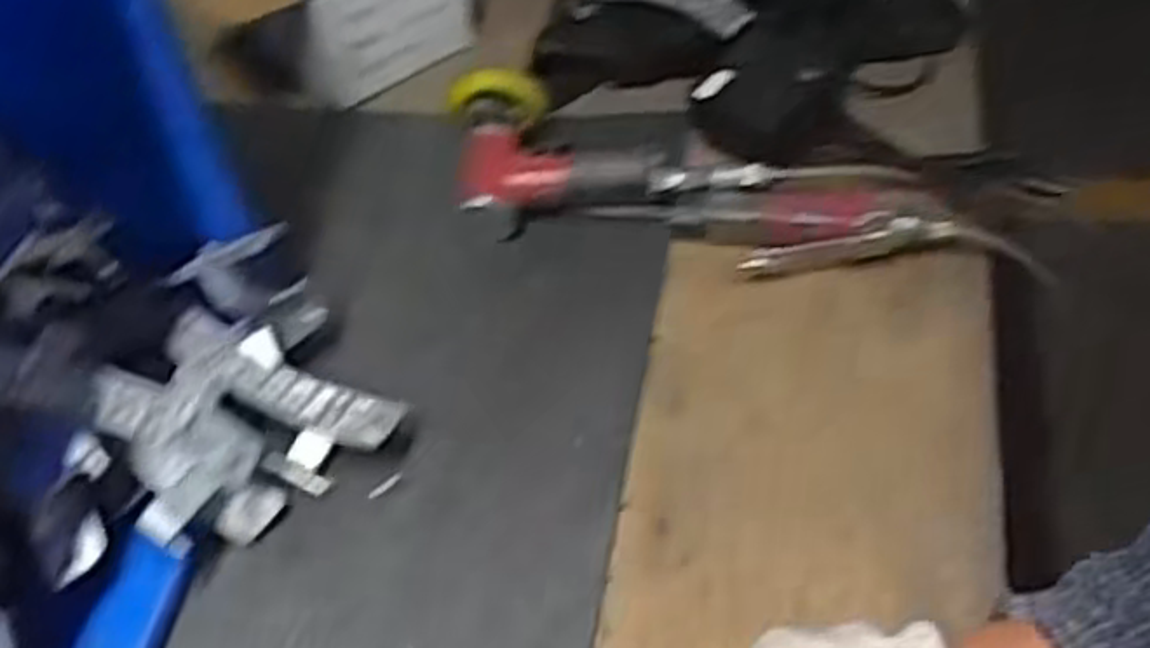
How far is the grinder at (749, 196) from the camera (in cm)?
78.6
